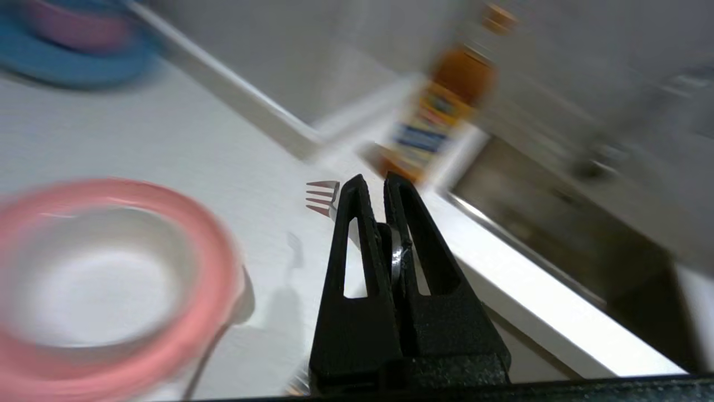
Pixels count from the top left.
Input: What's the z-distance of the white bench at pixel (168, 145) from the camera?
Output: Depth: 17.2 inches.
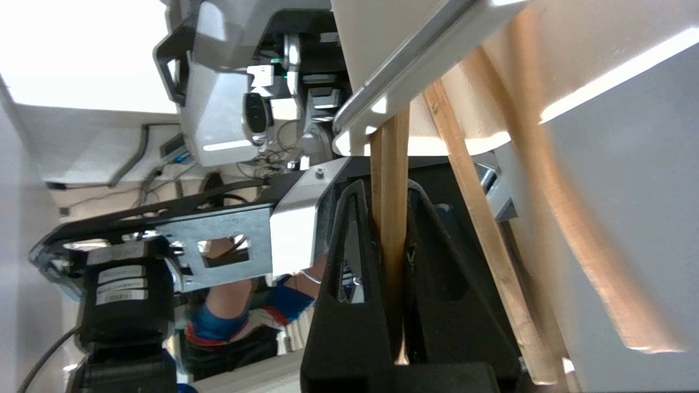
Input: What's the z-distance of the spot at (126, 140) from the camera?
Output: Depth: 43.8 inches.
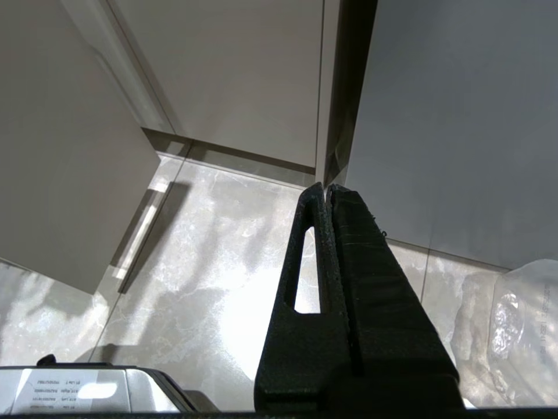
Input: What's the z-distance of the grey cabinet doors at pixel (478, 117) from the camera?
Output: Depth: 15.9 inches.
